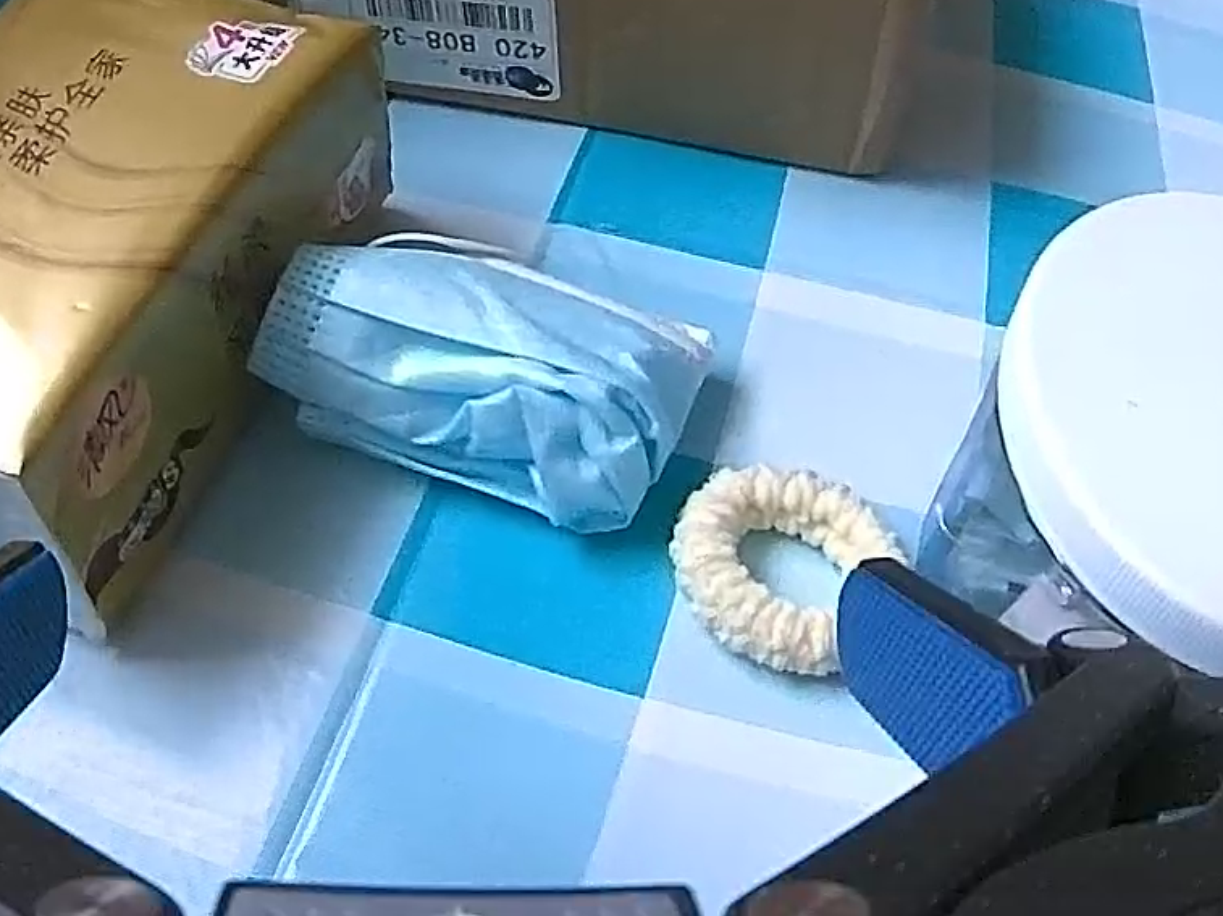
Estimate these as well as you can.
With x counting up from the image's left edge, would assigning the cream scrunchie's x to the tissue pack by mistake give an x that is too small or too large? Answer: Too large
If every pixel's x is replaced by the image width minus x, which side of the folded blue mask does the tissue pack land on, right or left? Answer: Right
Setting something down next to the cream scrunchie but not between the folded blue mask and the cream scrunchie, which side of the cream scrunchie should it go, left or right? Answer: Right
